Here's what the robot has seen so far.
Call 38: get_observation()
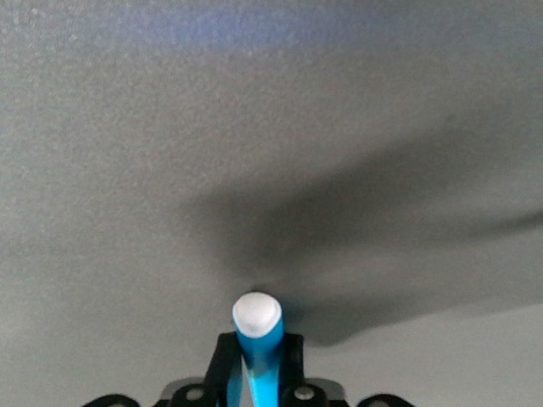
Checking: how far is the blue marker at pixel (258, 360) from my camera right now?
14.7 cm
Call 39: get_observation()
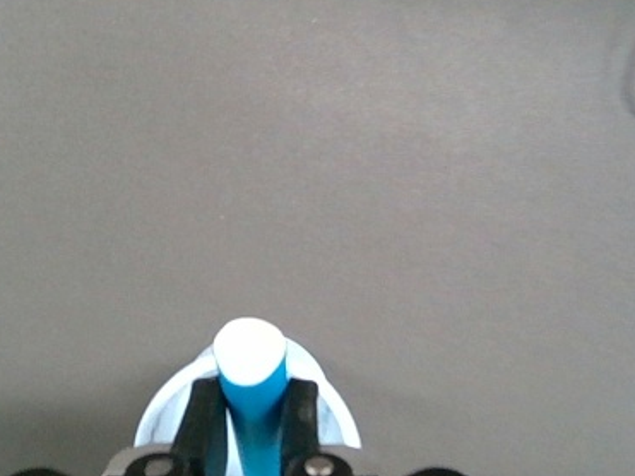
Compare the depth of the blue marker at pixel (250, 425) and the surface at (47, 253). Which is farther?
the surface at (47, 253)
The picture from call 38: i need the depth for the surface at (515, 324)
14.3 cm
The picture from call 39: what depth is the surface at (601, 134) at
38.2 cm
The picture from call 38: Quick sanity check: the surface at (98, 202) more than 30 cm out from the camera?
no
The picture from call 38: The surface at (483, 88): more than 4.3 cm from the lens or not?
yes
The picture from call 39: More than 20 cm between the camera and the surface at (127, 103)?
yes
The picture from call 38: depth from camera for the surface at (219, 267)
13.3 cm
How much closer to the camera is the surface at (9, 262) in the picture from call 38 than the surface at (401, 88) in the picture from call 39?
23.3 cm
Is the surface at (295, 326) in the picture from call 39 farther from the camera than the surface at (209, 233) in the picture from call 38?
yes
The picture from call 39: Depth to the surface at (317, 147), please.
36.7 cm
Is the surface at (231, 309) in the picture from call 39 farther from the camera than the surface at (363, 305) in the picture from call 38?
yes
